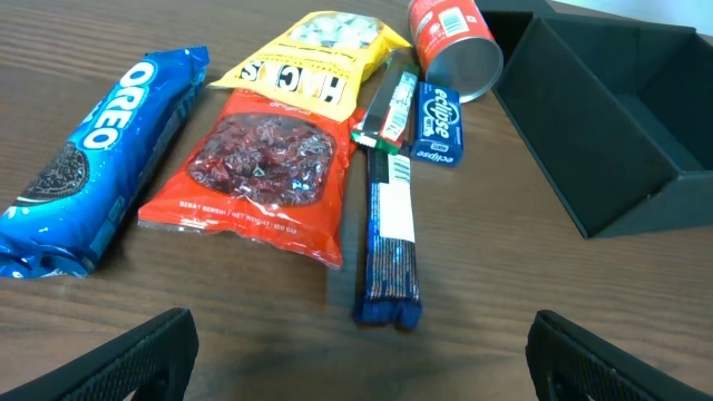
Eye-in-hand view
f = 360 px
From the camera's view, if the gripper moved a little leftward, would the space between it and the blue Eclipse gum pack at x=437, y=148 get smaller or larger?
a. larger
b. smaller
a
If this photo were printed and then turned round through a full circle, which side would the blue Oreo packet at x=60, y=222 be on, right or left?
a. right
b. left
b
Quick one: tapping the blue Eclipse gum pack to move it nearer the blue Oreo packet at x=60, y=222. right or left side, as seen in the image?
a. left
b. right
b
If a fog effect that thickens with distance were added to this image, which of the blue Oreo packet at x=60, y=222 or the yellow packet at x=308, y=70 would look more washed out?
a. the yellow packet
b. the blue Oreo packet
a
If detections are sorted by top-left-origin y in ascending order, which comes first, the yellow packet at x=308, y=70 or the blue Oreo packet at x=60, y=222?
a. the blue Oreo packet
b. the yellow packet
b
